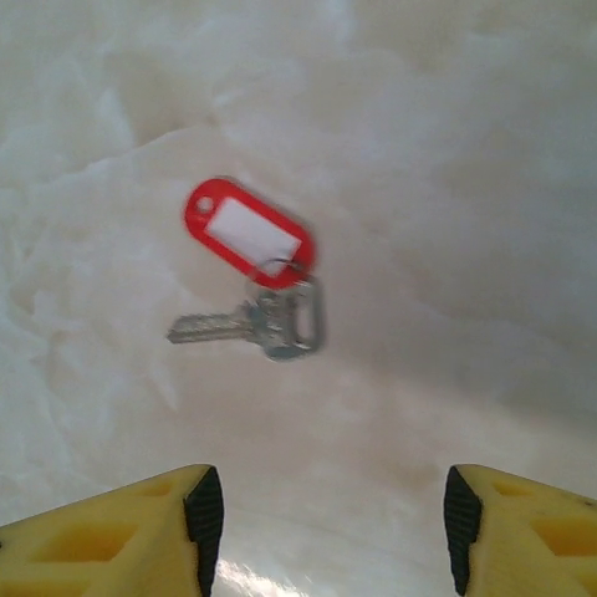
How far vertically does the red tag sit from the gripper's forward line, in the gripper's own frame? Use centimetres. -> 2.8 centimetres up in the wrist view.
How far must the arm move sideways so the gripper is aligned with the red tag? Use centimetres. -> Close to 3.3 centimetres left.
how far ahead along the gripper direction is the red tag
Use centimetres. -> Roughly 8.4 centimetres ahead of the tips.
